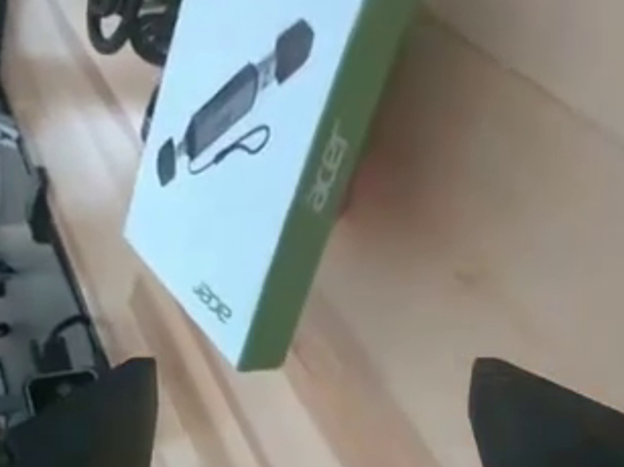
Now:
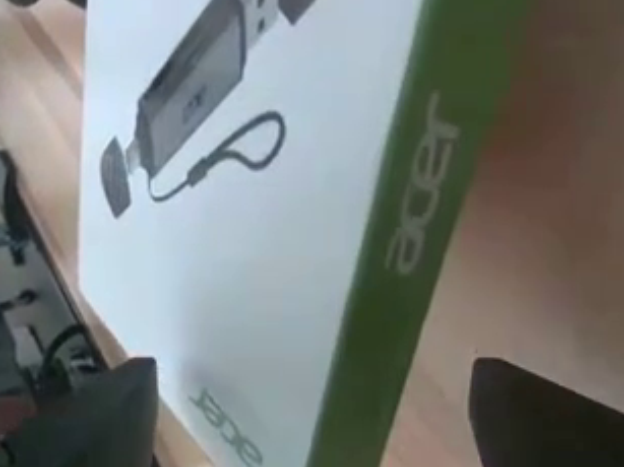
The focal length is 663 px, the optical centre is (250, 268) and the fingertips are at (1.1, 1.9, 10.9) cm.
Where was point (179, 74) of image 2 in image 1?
[219, 103]
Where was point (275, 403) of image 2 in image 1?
[240, 279]
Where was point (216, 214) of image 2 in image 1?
[226, 180]
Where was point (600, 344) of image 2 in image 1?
[423, 282]
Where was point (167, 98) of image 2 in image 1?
[209, 115]
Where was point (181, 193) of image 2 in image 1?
[208, 168]
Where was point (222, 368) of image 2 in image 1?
[218, 262]
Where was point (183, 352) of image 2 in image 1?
[196, 259]
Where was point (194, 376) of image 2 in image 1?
[200, 272]
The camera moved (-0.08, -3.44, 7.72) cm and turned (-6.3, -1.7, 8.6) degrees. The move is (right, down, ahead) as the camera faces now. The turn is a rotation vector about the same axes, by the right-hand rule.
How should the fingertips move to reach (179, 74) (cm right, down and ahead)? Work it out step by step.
Same point in image 1: (219, 103)
Lens distortion: small
Corrected for the turn = (219, 103) rotated by (6.3, 1.7, -8.6) degrees = (207, 29)
Shift in y = 29 - 74 = -45 px
Pixels from centre = 29 - 268 = -239 px
Depth = (focal length × move down - pixels from centre × move ahead) / shift = (663 × (-3.44) - (-239) × 7.72) / (-45) = (-2280.72 - (-1845.08)) / (-45) = -435.64 / (-45) = 9.7 cm
Right of the camera = (x - centre x) × depth / focal length = (179 - 250) × 9.7 / 663 = -1.0 cm
Down from the camera = (y - centre y) × depth / focal length = (74 - 268) × 9.7 / 663 = -2.8 cm
From the fingertips = (right, down, depth) - fingertips = (-1.0, -2.8, 9.7) - (1.1, 1.9, 10.9) = (-2.1, -4.7, -1.2) cm
Between the fingers? no
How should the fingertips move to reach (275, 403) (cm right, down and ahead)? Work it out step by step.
Same point in image 1: (240, 279)
Lens distortion: small
Corrected for the turn = (240, 279) rotated by (6.3, 1.7, -8.6) degrees = (256, 206)
Shift in y = 206 - 403 = -197 px
Pixels from centre = 206 - 268 = -62 px
Depth = (focal length × move down - pixels from centre × move ahead) / shift = (663 × (-3.44) - (-62) × 7.72) / (-197) = (-2280.72 - (-478.64)) / (-197) = -1802.08 / (-197) = 9.1 cm
Right of the camera = (x - centre x) × depth / focal length = (275 - 250) × 9.1 / 663 = 0.3 cm
Down from the camera = (y - centre y) × depth / focal length = (403 - 268) × 9.1 / 663 = 1.9 cm
From the fingertips = (right, down, depth) - fingertips = (0.3, 1.9, 9.1) - (1.1, 1.9, 10.9) = (-0.8, 0.0, -1.8) cm
Between the fingers? yes
